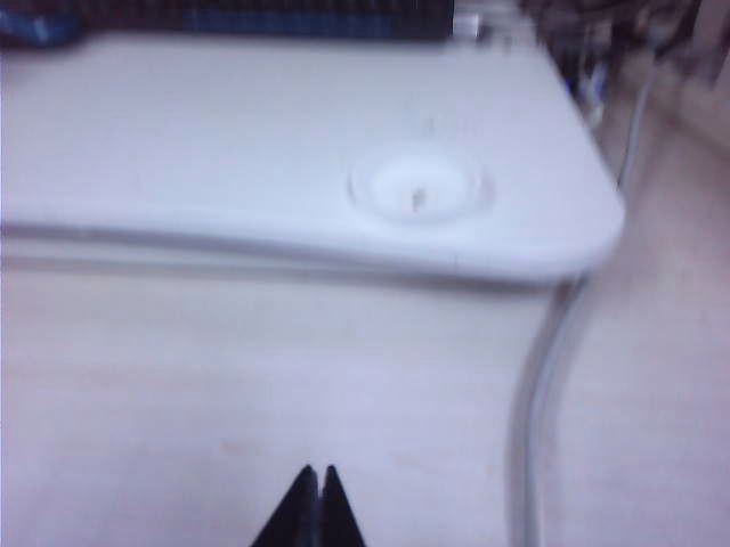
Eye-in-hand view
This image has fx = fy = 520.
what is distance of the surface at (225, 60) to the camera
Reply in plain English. About 42cm.
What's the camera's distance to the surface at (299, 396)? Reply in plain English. The surface at (299, 396) sits about 24cm away.
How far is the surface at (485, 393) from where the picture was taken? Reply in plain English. 25cm from the camera.
